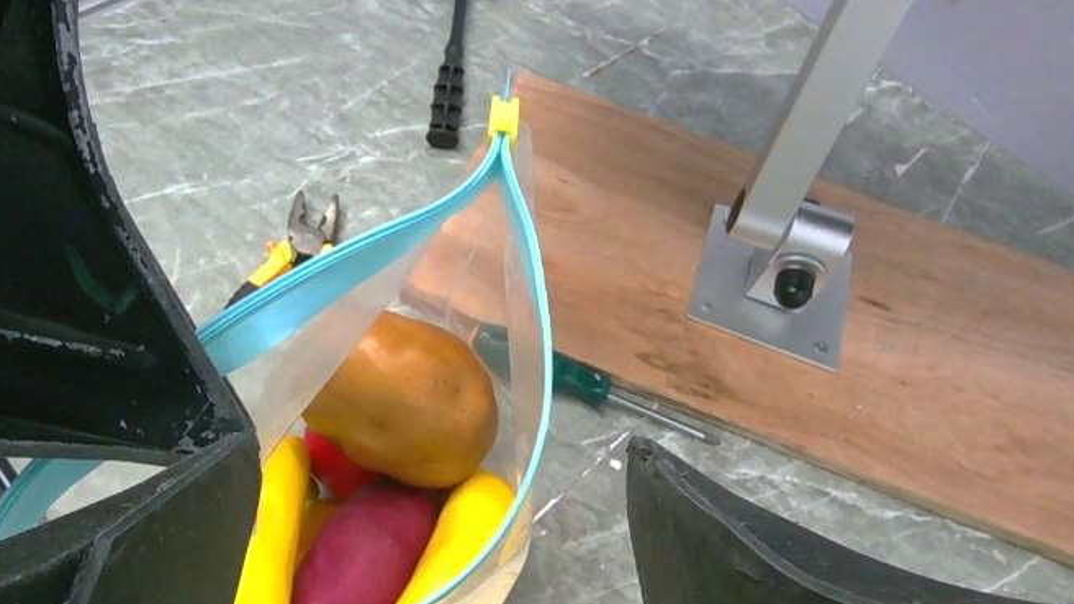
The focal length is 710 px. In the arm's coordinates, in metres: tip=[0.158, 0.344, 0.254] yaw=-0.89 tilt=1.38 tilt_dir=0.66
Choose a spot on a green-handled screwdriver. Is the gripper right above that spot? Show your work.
Green-handled screwdriver: pixel (582, 383)
Going straight down, the gripper lands at: (427, 587)
Error right in the picture ≈ 0.088 m
Error up in the picture ≈ 0.136 m
Picture right, in the arm's axes = (cos(yaw), sin(yaw)) = (cos(-0.89), sin(-0.89)) = (0.629, -0.777)
Picture up, in the arm's axes = (-sin(yaw), cos(yaw)) = (0.777, 0.629)
Move = error right × picture right + error up × picture up = 0.088 × (0.629, -0.777) + 0.136 × (0.777, 0.629) = (0.161, 0.017) m
Target = tip + move = (0.158, 0.344) + (0.161, 0.017) = (0.319, 0.361) m
Length of the move = √(0.161² + 0.017²) = 0.162 m
Lined up (within 0.02 m)? 0.162 ≥ 0.02, so no
